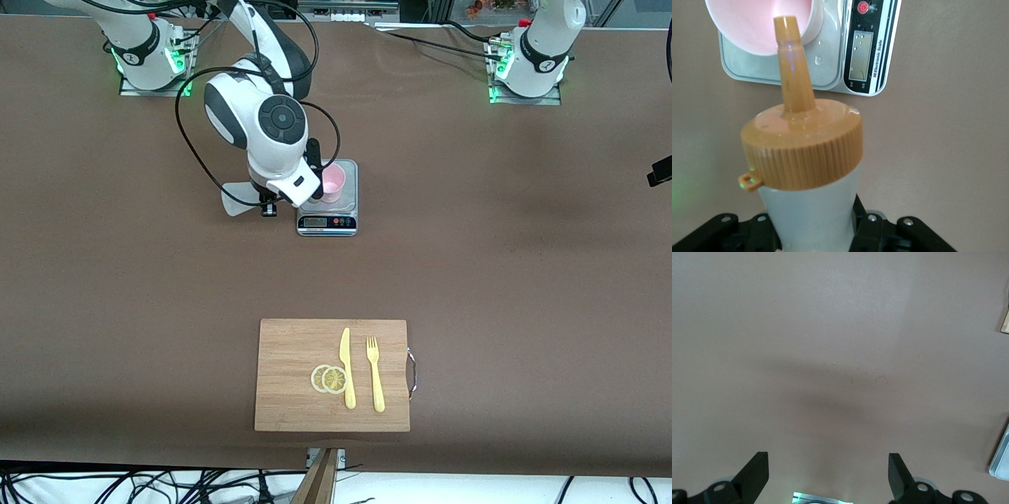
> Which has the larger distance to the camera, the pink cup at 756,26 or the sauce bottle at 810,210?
The pink cup.
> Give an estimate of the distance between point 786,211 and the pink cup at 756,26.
16.2 centimeters.
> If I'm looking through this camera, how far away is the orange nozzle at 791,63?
15.6 centimeters.
